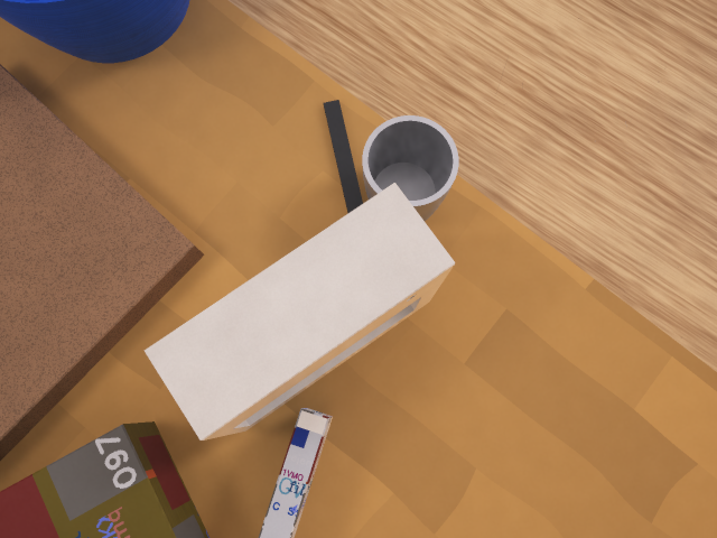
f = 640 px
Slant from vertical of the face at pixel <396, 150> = 5°
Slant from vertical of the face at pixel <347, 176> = 89°
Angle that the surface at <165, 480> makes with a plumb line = 0°
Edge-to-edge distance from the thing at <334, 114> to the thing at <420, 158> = 0.4 cm
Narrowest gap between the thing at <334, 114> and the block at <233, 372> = 0.8 cm
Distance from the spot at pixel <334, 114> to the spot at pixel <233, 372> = 18.6 cm
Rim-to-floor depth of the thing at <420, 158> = 4.9 cm
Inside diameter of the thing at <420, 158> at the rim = 4.3 cm
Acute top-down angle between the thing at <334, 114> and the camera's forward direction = 12°
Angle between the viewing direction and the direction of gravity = 12°
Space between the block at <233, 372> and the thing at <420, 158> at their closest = 0.6 cm
